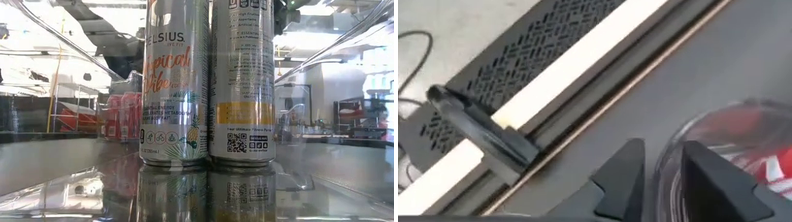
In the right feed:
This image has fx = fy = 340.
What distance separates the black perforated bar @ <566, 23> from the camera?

roughly 21.0in

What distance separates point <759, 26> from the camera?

roughly 8.2in

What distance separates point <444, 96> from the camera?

roughly 7.8in

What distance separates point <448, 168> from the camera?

roughly 8.5in

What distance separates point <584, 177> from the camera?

roughly 8.4in

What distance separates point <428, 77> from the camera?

roughly 48.8in

